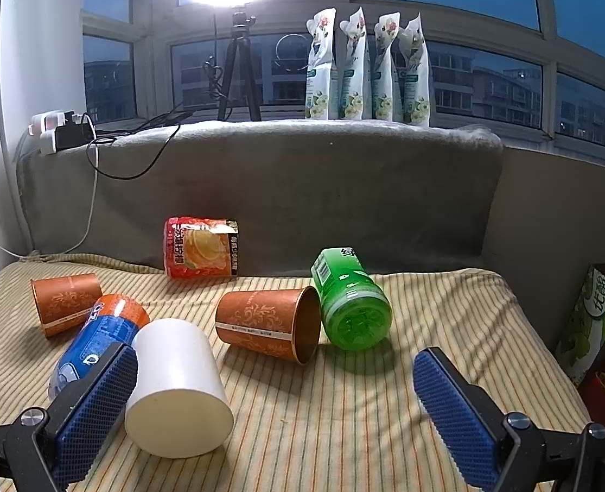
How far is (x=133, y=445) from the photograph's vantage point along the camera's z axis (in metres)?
0.198

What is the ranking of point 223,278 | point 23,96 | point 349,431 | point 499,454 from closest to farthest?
point 499,454 → point 349,431 → point 223,278 → point 23,96

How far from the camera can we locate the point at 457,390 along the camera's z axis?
80 millimetres

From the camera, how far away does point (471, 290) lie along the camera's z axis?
38.8cm

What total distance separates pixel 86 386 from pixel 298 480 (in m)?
0.173

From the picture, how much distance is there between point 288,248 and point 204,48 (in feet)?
3.347

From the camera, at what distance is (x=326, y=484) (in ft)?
0.596

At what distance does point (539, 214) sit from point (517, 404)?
35.4 centimetres

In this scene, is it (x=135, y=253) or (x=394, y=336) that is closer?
(x=394, y=336)

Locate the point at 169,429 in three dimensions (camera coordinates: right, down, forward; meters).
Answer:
(-0.085, 0.120, 0.182)

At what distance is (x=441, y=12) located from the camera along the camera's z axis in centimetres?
94.4

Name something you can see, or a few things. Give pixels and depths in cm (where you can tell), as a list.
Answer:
- blue-and-orange cup [97,339]: 22.7 cm
- ring light tripod [240,31]
- orange printed cup [256,322]: 27.5 cm
- power strip [59,138]: 44.6 cm
- grey padded ledge [271,181]: 45.5 cm
- green cup [351,306]: 29.0 cm

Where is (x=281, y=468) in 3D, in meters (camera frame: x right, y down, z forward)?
(-0.011, 0.153, 0.193)

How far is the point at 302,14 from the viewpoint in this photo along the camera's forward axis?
0.984 m

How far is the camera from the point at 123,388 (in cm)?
8.9

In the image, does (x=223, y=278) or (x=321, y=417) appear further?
(x=223, y=278)

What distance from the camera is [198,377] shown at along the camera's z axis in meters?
0.193

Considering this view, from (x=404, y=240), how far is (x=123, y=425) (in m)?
0.424
